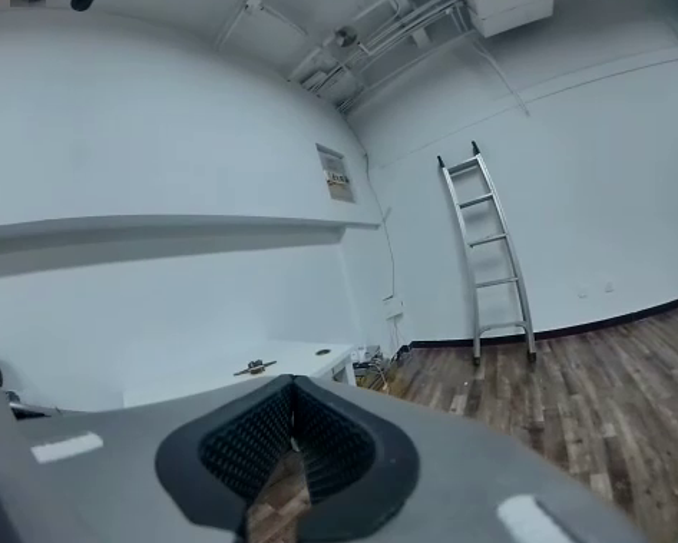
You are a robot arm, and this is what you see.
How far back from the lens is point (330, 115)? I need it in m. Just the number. 2.192
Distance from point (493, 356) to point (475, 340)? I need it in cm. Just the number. 28.7
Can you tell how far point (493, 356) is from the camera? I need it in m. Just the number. 1.803
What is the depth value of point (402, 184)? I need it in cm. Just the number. 235.0
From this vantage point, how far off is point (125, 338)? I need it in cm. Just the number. 62.8
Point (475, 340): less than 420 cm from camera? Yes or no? yes
